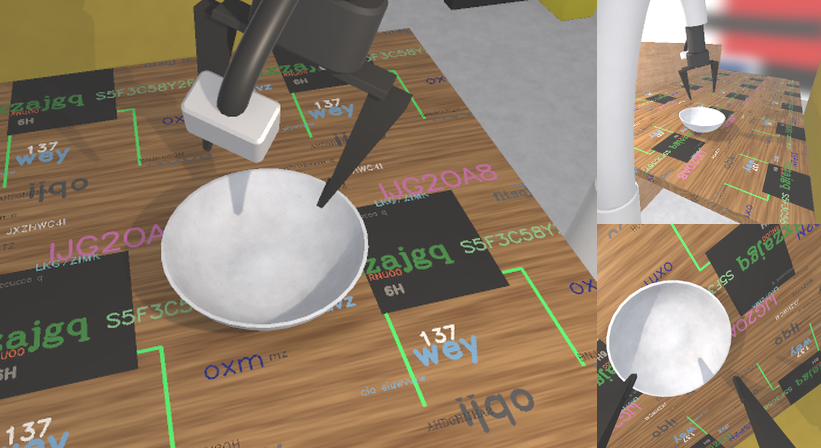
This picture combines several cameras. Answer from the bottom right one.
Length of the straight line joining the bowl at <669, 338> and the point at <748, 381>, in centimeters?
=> 21.1
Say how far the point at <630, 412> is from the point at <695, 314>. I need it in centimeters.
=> 22.9
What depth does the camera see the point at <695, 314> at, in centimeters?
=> 24.8
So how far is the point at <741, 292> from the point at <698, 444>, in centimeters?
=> 36.8
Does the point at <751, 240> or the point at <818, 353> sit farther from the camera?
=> point at <818, 353>
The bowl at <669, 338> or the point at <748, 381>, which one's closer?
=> bowl at <669, 338>
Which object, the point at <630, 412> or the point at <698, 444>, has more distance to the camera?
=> point at <698, 444>
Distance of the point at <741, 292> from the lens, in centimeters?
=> 27.8
